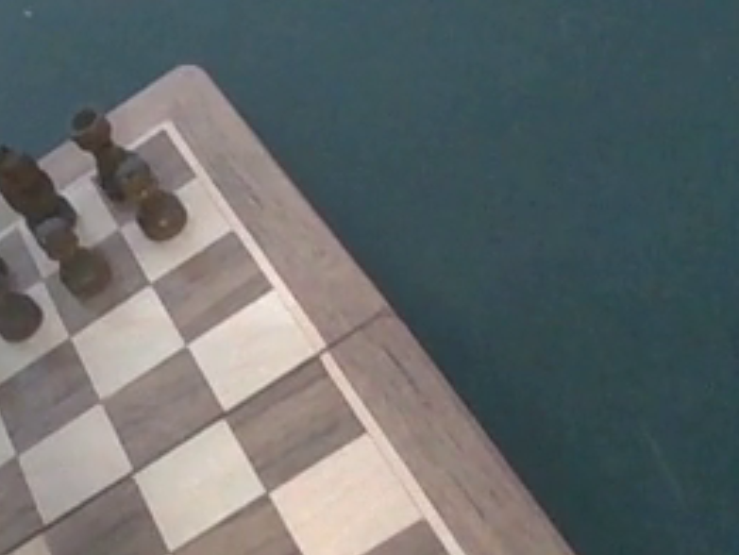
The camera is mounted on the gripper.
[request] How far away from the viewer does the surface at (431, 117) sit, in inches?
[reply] 15.1
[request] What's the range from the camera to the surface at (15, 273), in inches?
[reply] 14.4
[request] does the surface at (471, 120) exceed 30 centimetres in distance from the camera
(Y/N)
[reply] Y
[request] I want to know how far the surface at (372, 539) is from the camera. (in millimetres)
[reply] 273
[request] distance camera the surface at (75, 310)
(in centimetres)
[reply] 34.6
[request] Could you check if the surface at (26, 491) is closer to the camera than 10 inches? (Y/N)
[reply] N
